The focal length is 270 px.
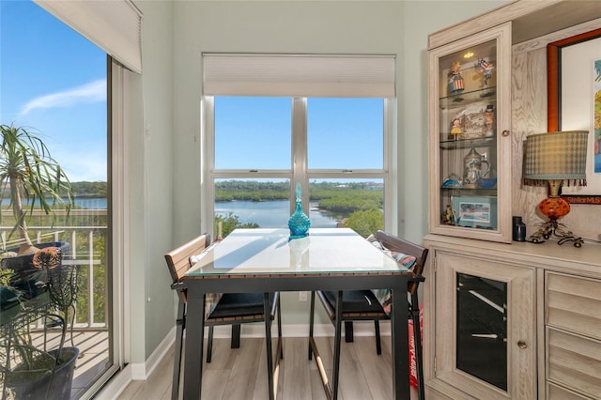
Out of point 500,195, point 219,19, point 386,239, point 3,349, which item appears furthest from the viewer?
point 219,19

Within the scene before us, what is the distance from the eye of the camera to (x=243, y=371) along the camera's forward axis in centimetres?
182

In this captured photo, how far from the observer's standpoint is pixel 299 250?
150 centimetres

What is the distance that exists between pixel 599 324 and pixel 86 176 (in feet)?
8.22

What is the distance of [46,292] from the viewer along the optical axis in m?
1.19

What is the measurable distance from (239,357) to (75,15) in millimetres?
2205

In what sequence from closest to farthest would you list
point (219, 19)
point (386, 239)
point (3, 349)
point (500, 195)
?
point (3, 349)
point (500, 195)
point (386, 239)
point (219, 19)

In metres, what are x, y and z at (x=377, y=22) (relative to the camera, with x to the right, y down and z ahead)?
(0.65, -1.49, 2.23)

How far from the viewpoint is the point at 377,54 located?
2230 millimetres

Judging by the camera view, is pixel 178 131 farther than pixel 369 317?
Yes

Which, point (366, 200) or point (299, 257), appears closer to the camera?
point (299, 257)

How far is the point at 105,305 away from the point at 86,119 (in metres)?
1.08

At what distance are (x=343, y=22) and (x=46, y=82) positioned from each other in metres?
2.06

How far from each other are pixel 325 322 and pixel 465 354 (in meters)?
1.06

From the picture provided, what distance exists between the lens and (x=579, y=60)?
1.48 metres

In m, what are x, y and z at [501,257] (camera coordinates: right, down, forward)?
(1.02, 0.29, 1.34)

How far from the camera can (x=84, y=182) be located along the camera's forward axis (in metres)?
1.41

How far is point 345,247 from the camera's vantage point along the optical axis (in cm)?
157

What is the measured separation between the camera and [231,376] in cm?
177

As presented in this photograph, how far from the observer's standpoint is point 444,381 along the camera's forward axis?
155 cm

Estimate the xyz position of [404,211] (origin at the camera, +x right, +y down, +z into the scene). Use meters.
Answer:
(0.89, 0.10, 2.29)

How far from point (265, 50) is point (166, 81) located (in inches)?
32.7
